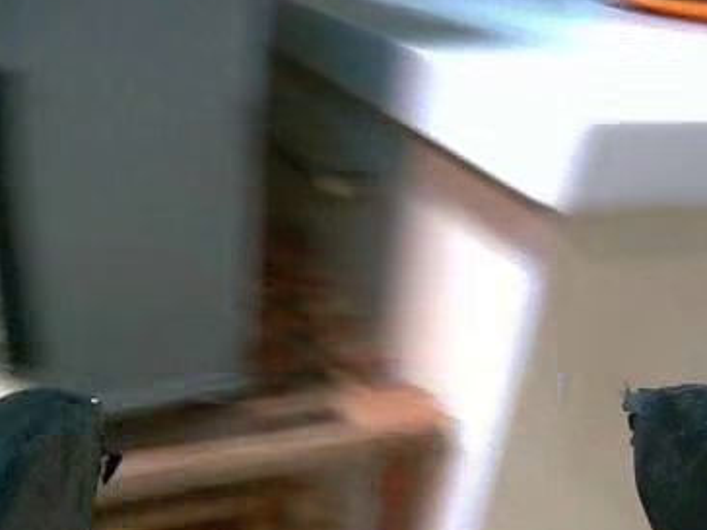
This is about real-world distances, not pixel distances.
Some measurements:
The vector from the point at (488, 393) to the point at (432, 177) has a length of one hundred thirteen millimetres.
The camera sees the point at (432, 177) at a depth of four hundred ten millimetres.
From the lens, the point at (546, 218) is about three hundred forty millimetres away.
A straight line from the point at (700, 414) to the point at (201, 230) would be two hundred sixty-eight millimetres long.
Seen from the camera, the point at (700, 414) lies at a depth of eighty-eight millimetres.
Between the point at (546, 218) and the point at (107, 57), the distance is one hundred eighty-six millimetres.
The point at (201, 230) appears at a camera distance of three hundred thirty-three millimetres.
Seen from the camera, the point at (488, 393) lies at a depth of three hundred eighty-nine millimetres.
